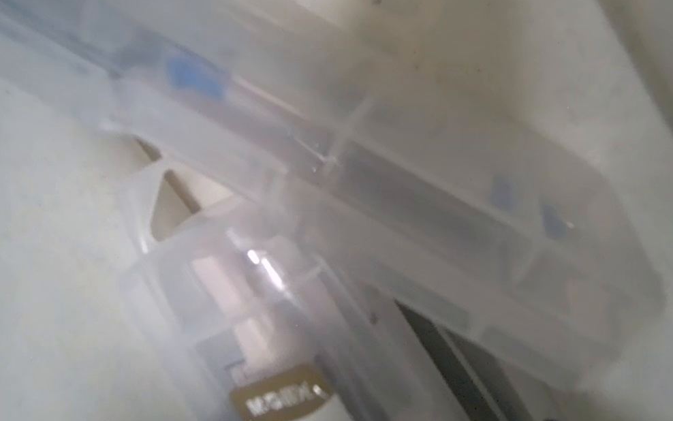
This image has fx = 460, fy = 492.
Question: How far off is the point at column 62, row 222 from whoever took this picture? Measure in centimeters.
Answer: Its depth is about 9.4 centimeters.

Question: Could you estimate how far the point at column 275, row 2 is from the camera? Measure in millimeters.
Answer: The depth is 90 millimeters.

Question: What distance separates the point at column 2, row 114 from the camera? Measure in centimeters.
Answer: Somewhere near 8.9 centimeters.

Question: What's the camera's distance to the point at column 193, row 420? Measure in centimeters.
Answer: Looks like 10.8 centimeters.

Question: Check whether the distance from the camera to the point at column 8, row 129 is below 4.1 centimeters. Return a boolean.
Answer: False

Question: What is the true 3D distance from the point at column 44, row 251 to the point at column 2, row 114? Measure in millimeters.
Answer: approx 25 millimeters

